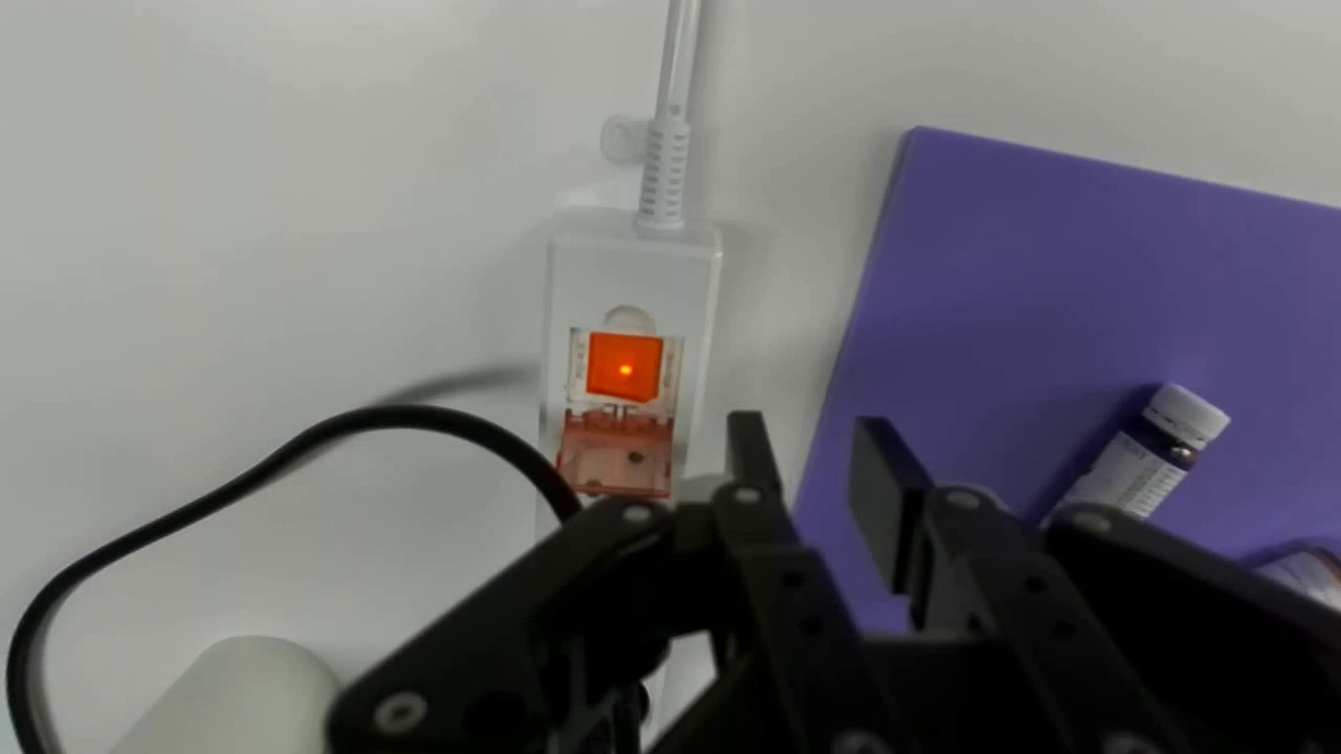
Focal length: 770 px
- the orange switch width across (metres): 0.02
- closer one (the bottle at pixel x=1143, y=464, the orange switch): orange switch
